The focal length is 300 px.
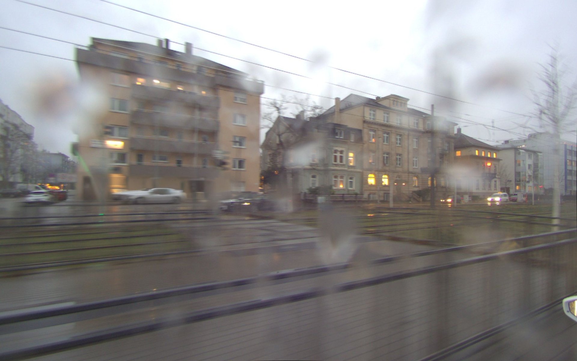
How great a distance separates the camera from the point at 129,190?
32.7 meters

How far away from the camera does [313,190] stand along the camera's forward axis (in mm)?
41180

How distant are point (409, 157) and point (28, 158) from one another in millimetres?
57009

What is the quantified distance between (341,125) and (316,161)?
682cm

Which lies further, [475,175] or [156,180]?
[475,175]

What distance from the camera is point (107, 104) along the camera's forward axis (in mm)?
31467

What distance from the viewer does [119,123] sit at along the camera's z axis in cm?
3211

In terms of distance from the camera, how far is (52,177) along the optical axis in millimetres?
30093

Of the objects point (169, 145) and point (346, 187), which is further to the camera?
point (346, 187)

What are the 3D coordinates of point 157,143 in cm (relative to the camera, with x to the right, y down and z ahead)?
(-1465, -415, 3263)

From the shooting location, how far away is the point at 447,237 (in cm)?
902

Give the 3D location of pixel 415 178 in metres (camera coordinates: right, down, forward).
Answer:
(25.03, -0.86, 59.37)

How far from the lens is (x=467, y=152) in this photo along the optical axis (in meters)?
70.4

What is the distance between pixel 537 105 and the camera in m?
8.52

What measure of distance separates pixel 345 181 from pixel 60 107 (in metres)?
37.2

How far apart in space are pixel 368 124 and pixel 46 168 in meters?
45.1

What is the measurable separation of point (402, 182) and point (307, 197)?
948 inches

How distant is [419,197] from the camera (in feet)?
175

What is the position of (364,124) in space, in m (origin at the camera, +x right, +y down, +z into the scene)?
(12.85, -9.61, 51.44)

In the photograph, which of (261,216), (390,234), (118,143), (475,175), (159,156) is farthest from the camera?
(475,175)

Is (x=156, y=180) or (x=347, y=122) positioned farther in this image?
(x=347, y=122)

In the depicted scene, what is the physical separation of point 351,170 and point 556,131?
1635 inches

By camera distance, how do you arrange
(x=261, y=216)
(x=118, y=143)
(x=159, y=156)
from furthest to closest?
(x=159, y=156) > (x=118, y=143) > (x=261, y=216)
